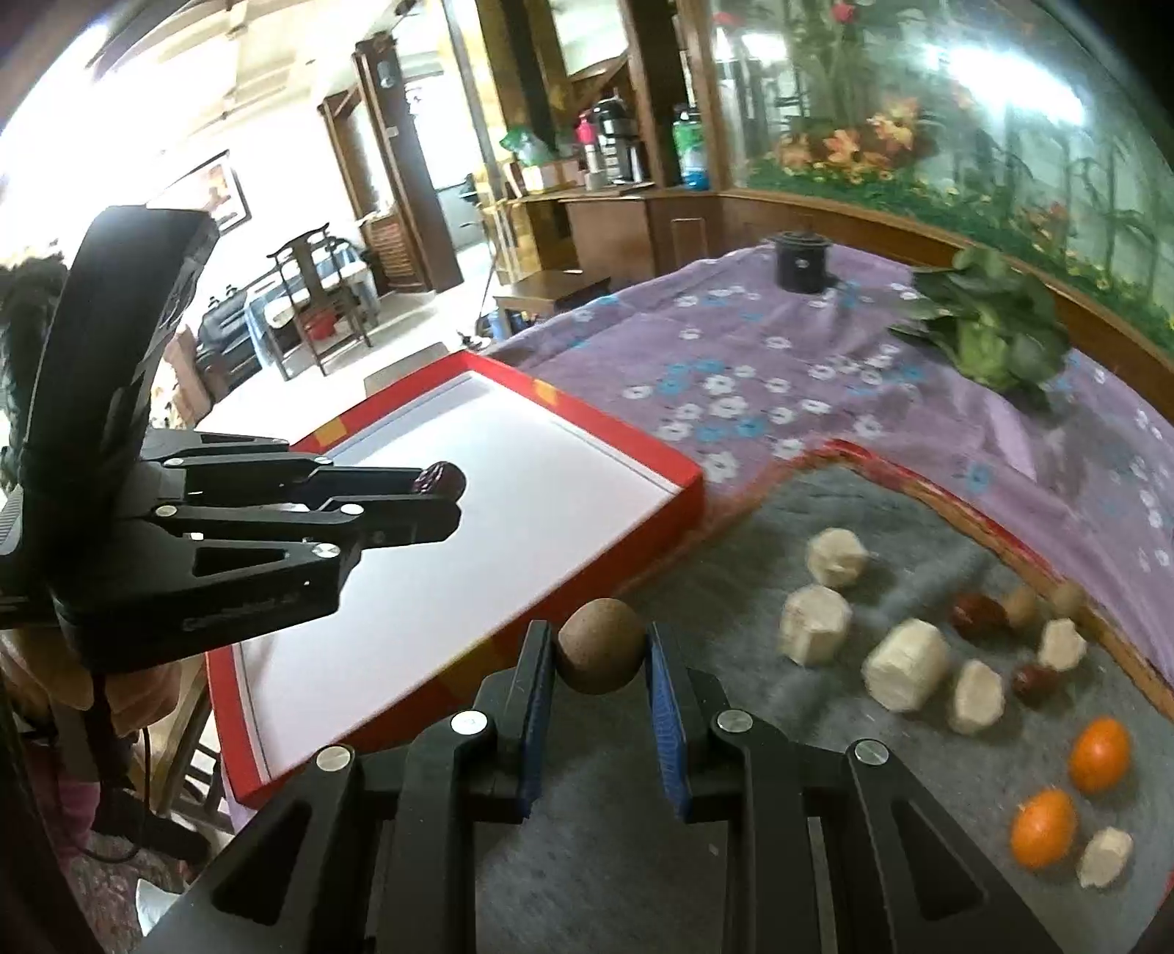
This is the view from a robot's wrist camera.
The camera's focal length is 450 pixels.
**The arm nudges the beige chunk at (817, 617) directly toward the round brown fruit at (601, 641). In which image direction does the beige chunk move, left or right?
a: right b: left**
b: left

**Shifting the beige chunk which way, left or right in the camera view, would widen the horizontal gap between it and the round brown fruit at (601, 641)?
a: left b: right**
b: right

